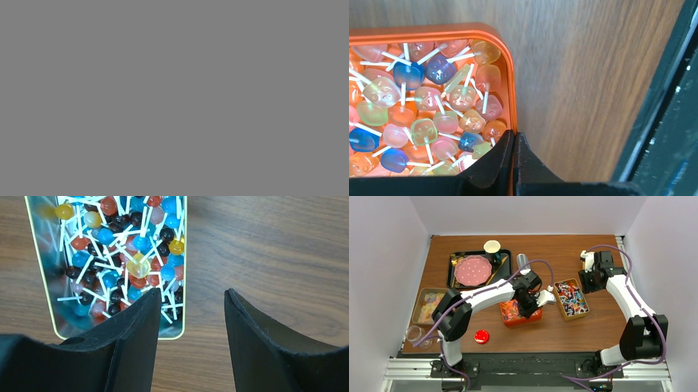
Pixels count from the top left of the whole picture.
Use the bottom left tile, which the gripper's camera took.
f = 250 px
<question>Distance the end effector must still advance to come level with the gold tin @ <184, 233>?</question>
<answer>8.6 centimeters.</answer>
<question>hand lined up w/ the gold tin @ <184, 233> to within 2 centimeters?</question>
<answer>No.</answer>
